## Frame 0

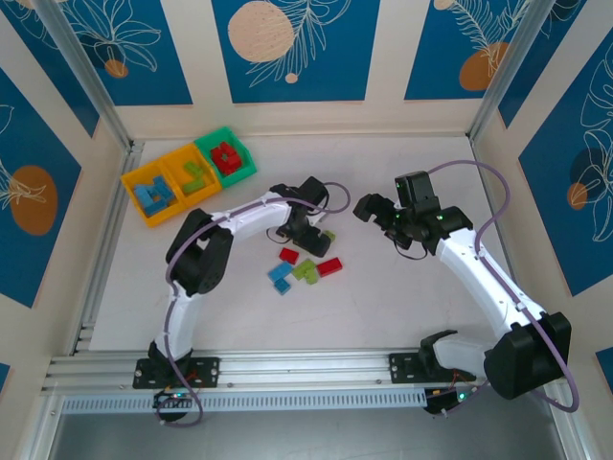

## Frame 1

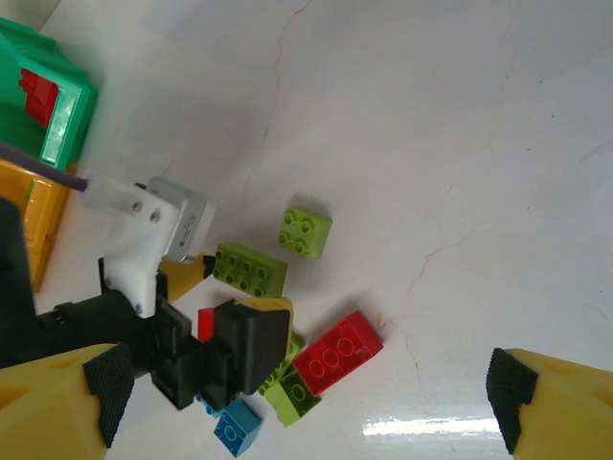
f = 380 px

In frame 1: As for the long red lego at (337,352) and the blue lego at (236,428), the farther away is the blue lego.
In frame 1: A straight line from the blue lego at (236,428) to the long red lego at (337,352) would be 138 millimeters long.
